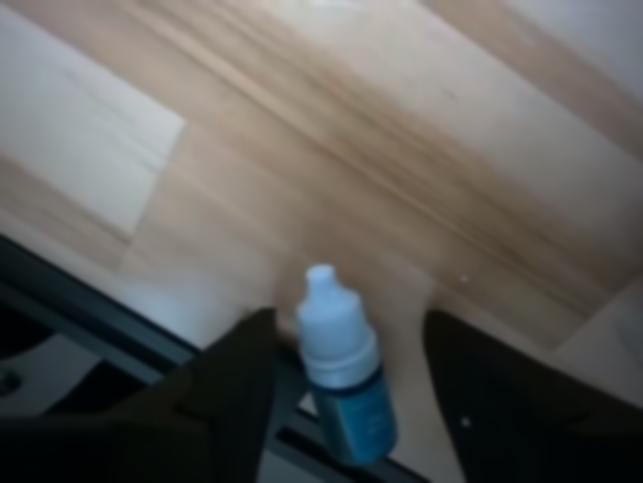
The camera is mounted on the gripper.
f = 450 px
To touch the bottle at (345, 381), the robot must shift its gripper 0.4 cm to the left, 0.2 cm down and 1.9 cm back.
